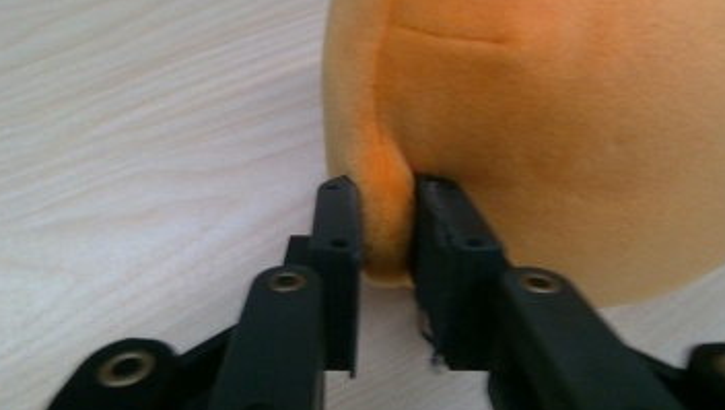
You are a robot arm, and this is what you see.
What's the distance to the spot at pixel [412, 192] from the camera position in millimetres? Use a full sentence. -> The estimated depth of the spot at pixel [412, 192] from the camera is 103 millimeters.
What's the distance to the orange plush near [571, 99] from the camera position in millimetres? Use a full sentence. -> The estimated depth of the orange plush near [571, 99] from the camera is 106 millimeters.
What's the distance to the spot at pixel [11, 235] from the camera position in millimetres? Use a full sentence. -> The estimated depth of the spot at pixel [11, 235] from the camera is 154 millimeters.
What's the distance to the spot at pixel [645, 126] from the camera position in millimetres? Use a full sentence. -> The estimated depth of the spot at pixel [645, 126] from the camera is 108 millimeters.
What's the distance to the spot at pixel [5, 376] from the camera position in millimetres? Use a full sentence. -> The estimated depth of the spot at pixel [5, 376] from the camera is 133 millimeters.
